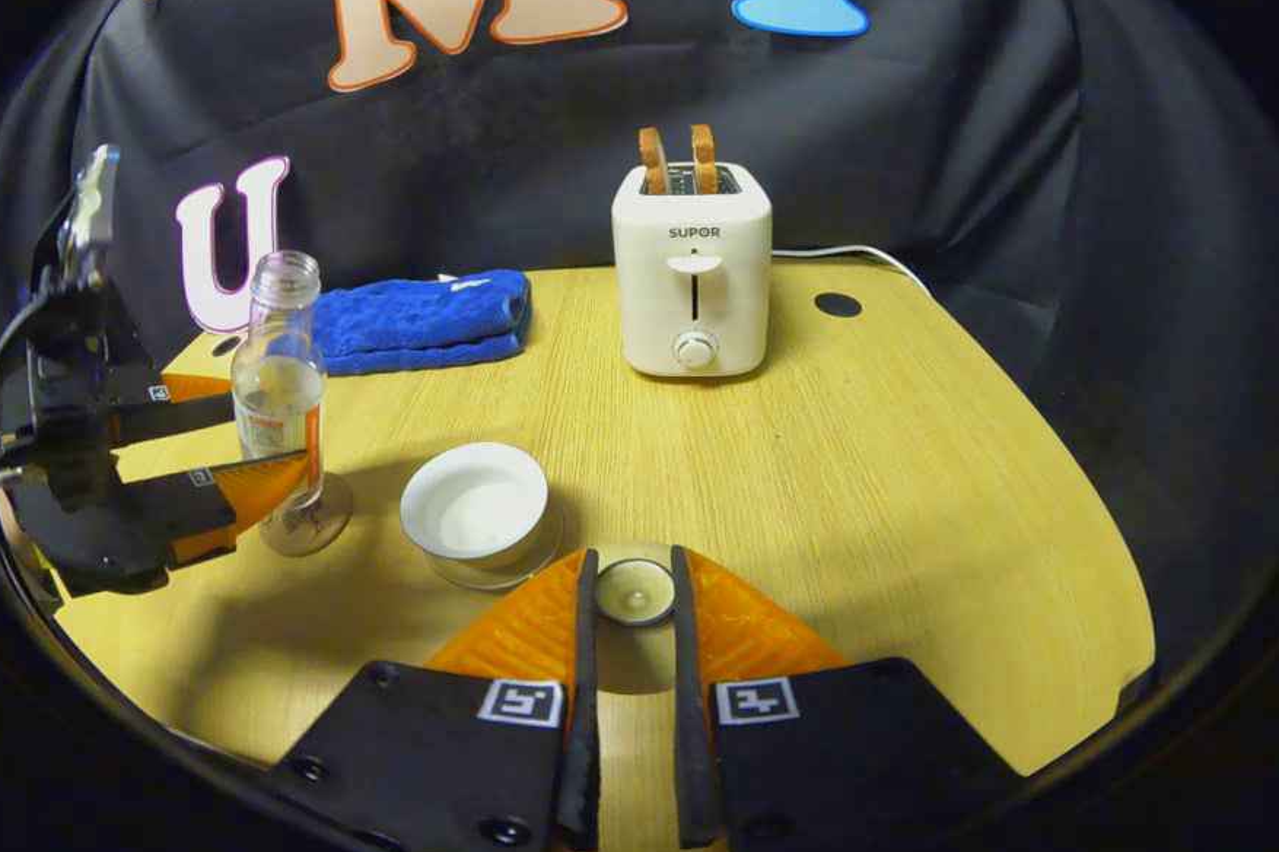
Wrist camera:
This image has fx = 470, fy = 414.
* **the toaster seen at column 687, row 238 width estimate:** 4.7 inches
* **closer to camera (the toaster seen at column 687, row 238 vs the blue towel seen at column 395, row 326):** the toaster
